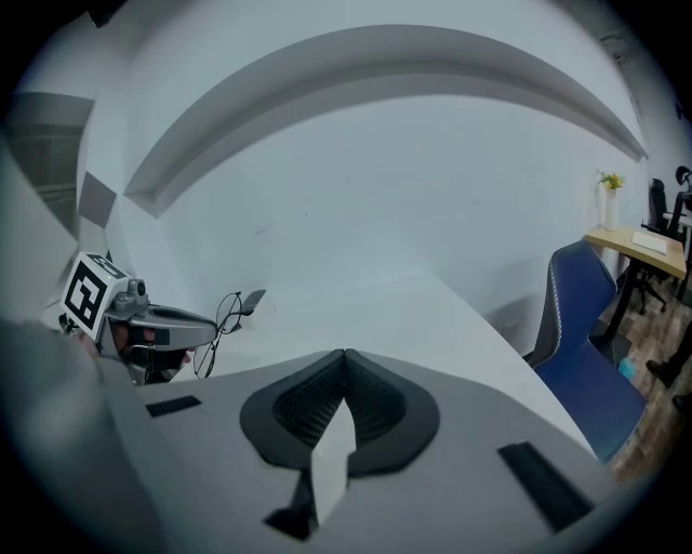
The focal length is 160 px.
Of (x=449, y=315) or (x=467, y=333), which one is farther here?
(x=449, y=315)

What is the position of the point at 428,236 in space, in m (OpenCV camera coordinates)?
(0.252, -0.117, 0.469)

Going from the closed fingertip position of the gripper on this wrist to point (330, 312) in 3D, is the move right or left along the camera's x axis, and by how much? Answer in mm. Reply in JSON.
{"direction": "left", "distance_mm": 42}

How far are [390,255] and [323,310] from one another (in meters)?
0.264

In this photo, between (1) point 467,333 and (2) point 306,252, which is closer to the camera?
(1) point 467,333

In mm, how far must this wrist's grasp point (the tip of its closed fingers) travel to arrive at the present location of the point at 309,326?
340

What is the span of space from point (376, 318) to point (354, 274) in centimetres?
18.9

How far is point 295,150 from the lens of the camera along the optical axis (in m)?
0.405

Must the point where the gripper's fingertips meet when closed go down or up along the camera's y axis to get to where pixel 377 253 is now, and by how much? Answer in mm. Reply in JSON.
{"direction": "up", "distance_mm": 117}

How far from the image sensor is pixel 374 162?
409mm

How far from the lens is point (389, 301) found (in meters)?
0.426

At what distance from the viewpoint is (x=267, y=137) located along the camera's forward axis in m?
0.390

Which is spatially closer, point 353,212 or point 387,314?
point 387,314

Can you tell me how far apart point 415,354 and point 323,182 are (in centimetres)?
47.8

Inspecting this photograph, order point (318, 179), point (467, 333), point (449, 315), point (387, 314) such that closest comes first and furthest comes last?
point (467, 333) → point (449, 315) → point (387, 314) → point (318, 179)

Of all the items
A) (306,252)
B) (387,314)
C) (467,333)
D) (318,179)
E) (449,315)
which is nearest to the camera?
(467,333)

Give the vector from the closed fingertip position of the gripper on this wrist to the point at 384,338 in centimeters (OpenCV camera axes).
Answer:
(8.0, 7.3, 19.9)

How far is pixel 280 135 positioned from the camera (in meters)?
0.388

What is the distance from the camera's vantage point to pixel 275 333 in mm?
429

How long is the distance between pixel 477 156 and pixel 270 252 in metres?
0.747

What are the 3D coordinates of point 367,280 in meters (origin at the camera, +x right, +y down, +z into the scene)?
(0.064, 0.021, 0.529)

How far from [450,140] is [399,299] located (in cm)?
50.7

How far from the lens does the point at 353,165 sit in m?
0.414

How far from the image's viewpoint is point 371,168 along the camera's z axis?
0.415 m

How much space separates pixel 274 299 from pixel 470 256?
2.347 ft

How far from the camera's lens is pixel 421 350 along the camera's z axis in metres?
0.250

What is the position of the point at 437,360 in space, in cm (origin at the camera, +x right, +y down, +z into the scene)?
(14.0, 13.4, 21.8)
